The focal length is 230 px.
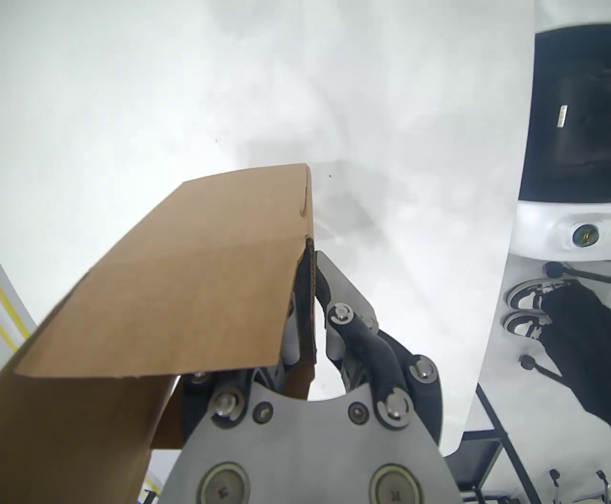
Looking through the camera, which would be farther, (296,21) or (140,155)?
(140,155)

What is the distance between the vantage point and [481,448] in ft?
1.840

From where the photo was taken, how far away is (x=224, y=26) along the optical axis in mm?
151

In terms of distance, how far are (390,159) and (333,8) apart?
0.107m

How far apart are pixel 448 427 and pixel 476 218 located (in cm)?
26.9

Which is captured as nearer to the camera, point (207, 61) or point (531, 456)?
point (207, 61)

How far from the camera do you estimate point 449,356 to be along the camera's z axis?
0.232 metres

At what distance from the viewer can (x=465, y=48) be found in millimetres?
140

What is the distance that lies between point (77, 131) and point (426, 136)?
29.3 cm

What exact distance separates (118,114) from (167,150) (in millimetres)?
50

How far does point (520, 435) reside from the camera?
1.040 m

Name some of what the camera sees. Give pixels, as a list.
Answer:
- carton (191, 277)

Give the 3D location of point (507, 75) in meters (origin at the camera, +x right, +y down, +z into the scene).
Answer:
(0.135, -0.122, 0.142)

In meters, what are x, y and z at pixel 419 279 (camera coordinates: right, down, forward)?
(0.097, 0.025, 0.204)

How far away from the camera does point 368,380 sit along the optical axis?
6.8cm

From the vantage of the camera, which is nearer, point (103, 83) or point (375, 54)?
point (375, 54)

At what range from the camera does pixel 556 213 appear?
355 mm

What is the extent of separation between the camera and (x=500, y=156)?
161mm
